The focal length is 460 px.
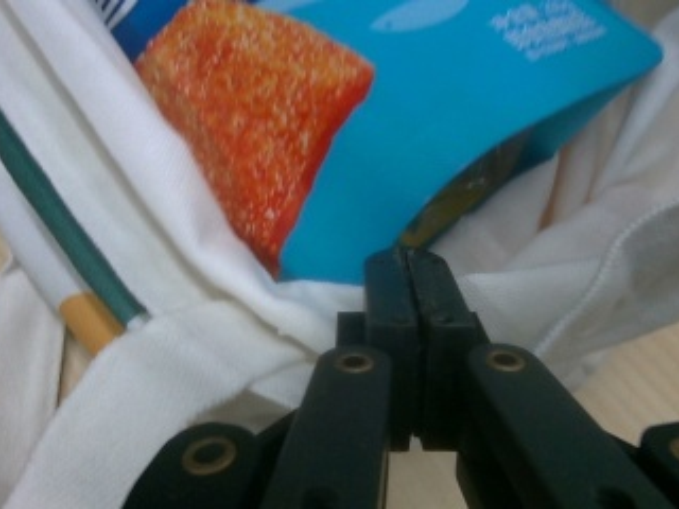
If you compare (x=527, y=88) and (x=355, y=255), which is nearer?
(x=355, y=255)

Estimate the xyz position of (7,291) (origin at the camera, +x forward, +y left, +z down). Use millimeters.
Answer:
(190, 133, 15)

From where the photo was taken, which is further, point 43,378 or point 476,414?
point 43,378

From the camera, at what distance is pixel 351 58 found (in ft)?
0.397

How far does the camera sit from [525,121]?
0.354 feet

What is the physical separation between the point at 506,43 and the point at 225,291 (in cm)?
9.9

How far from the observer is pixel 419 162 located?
105mm

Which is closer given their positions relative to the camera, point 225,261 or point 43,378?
point 225,261

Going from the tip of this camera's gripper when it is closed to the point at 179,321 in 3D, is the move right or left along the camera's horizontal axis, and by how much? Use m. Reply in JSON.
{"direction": "left", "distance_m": 0.045}

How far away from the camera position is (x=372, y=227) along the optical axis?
109 mm

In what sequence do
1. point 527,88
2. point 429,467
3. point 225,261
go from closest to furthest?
point 225,261
point 527,88
point 429,467

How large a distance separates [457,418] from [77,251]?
0.088 metres

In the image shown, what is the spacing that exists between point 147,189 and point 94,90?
0.023m

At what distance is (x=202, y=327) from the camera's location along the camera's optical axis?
9.2cm

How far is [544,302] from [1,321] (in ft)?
0.655

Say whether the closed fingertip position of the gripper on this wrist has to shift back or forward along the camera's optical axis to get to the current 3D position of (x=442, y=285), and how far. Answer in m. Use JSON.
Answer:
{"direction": "back", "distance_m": 0.024}

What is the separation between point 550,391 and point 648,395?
0.523ft

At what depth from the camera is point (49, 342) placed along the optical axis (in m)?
0.183

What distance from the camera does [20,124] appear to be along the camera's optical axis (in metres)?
0.098

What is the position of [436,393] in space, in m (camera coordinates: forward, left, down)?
(0.076, -0.016, 0.023)

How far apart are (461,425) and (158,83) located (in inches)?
5.15

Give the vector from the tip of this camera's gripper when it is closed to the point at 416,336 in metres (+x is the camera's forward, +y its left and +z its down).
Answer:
(-0.036, 0.001, 0.007)

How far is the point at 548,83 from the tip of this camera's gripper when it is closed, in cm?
6.5

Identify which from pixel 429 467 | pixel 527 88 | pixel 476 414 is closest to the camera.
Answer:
pixel 476 414

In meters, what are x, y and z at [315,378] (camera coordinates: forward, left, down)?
(0.066, 0.003, 0.018)

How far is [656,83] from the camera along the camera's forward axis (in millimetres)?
137

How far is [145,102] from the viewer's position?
9.3cm
